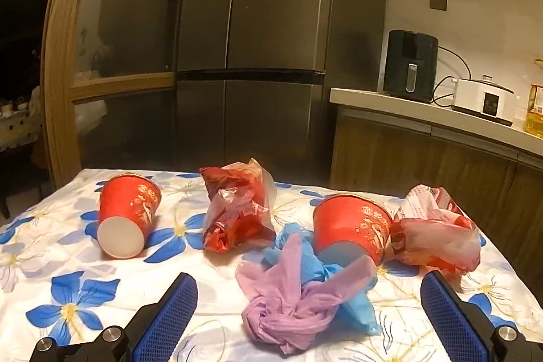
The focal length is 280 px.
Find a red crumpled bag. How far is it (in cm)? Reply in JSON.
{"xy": [239, 208], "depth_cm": 24.4}
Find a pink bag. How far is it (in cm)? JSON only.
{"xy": [288, 311], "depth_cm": 17.1}
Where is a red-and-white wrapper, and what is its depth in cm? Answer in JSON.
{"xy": [435, 235], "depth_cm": 23.8}
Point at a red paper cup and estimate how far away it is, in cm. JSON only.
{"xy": [355, 226], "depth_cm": 23.5}
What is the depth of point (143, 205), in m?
0.247
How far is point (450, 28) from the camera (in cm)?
100.5
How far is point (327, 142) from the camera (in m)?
0.933
